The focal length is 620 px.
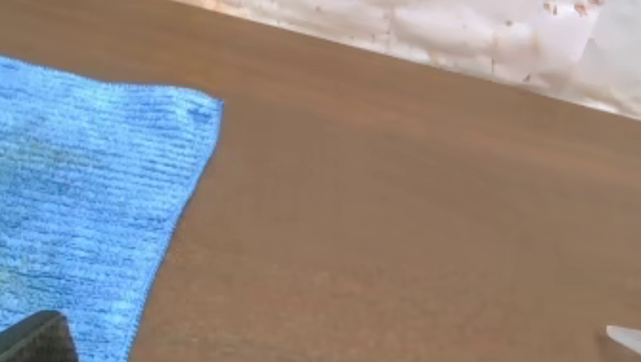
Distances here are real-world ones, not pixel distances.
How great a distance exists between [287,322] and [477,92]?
36.2 cm

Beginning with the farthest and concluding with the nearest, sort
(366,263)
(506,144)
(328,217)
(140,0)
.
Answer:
(140,0)
(506,144)
(328,217)
(366,263)

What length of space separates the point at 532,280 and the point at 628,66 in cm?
34.6

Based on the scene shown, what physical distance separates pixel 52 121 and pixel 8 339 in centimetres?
34.2

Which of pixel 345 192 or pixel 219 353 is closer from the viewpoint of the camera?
pixel 219 353

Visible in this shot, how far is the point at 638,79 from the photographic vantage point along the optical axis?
0.628 m

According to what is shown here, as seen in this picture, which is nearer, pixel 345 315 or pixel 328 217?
pixel 345 315

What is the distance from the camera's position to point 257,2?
60.8 centimetres

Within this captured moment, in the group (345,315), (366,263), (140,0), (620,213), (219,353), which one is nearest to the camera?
(219,353)

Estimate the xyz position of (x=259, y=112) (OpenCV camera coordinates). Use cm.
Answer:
(-4.6, -5.3, 47.6)

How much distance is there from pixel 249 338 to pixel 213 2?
1.309ft

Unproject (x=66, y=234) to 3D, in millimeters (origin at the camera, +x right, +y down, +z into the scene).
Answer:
(-131, 27, 333)

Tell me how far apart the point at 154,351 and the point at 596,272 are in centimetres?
28.9

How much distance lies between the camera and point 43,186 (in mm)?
356

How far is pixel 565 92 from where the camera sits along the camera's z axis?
25.19 inches

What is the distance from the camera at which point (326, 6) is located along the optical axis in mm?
606

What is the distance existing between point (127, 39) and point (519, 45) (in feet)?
1.238

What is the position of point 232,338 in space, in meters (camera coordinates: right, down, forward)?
(-0.042, 0.074, 0.309)

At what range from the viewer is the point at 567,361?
1.136 ft

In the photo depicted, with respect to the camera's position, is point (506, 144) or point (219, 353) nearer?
point (219, 353)

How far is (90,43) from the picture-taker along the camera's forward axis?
1.639 ft

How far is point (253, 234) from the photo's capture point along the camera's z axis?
36.9 centimetres

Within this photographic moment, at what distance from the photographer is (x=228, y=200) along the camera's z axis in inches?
15.24
